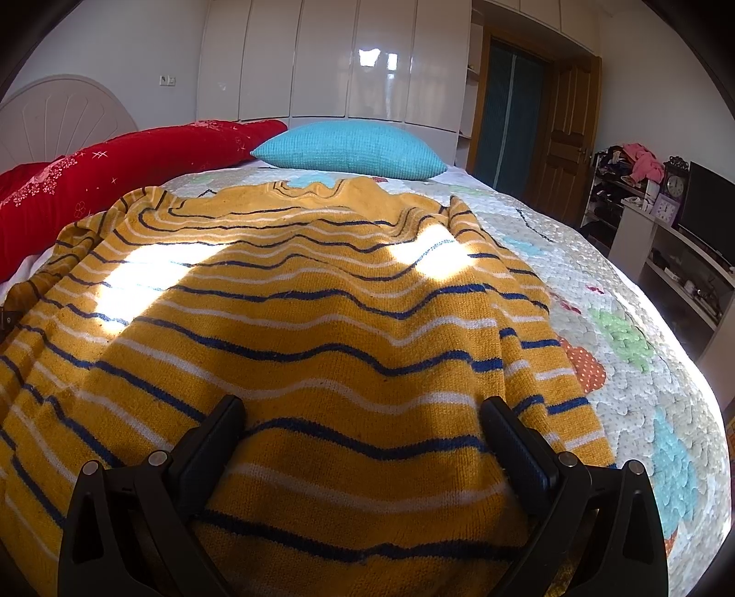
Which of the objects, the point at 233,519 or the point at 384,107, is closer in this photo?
the point at 233,519

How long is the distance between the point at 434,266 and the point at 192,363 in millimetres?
144

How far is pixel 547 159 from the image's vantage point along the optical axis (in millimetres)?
2111

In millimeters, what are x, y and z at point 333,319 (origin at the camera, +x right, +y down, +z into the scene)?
(-14, 1, 138)

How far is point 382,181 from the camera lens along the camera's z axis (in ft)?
1.613

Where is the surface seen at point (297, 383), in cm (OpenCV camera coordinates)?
(-2.6, 2.7, 10.9)

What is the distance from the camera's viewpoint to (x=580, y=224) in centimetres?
175.1

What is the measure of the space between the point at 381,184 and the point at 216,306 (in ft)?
1.382

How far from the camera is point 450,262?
16.2 cm

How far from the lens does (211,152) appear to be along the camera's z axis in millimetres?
628

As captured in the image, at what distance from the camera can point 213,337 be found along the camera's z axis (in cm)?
12.9

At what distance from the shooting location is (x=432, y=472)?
0.267 ft

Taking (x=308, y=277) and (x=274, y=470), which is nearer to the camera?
(x=274, y=470)

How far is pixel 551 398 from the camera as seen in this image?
0.371 feet

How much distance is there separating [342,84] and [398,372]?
220.4 centimetres
